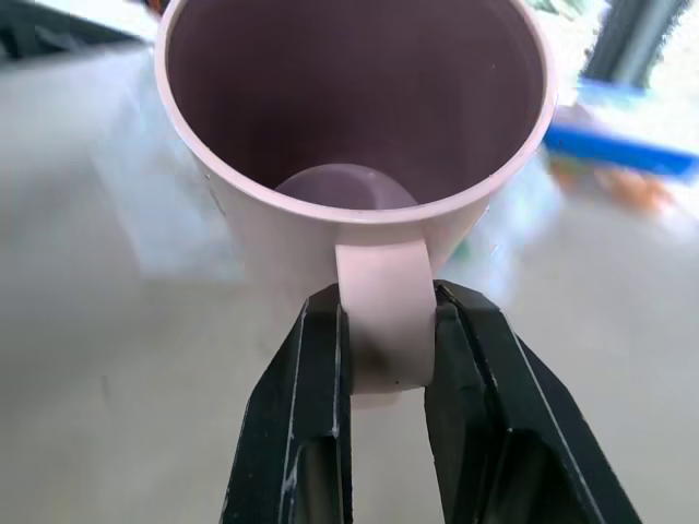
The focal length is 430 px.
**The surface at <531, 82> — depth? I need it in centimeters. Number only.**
8.5

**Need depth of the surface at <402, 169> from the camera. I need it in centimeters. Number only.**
15.4

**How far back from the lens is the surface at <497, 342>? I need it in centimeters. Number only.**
6.8

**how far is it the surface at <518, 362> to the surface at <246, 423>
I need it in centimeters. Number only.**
4.1

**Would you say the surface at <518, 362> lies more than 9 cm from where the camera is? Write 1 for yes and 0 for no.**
0

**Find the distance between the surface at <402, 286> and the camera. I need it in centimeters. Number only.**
7.7

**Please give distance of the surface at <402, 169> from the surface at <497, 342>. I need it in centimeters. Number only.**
9.7

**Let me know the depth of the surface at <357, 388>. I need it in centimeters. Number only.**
8.0

